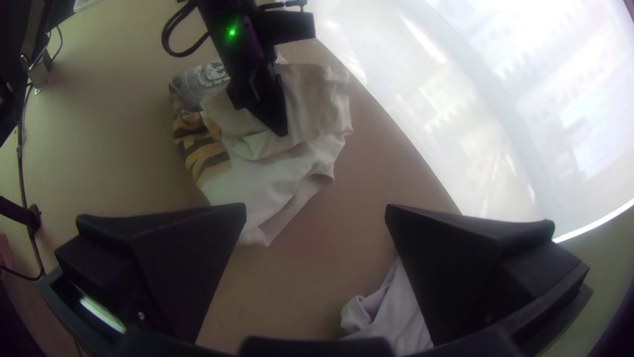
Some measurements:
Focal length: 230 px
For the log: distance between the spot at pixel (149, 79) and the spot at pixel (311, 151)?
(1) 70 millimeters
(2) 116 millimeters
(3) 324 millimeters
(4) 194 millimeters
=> (3) 324 millimeters
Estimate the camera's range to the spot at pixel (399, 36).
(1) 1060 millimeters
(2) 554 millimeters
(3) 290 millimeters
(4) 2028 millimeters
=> (2) 554 millimeters
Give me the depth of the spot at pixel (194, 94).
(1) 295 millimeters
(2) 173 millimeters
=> (1) 295 millimeters
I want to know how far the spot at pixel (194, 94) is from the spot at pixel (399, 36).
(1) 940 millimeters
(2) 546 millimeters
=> (2) 546 millimeters
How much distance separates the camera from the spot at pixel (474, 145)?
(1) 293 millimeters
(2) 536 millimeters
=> (2) 536 millimeters
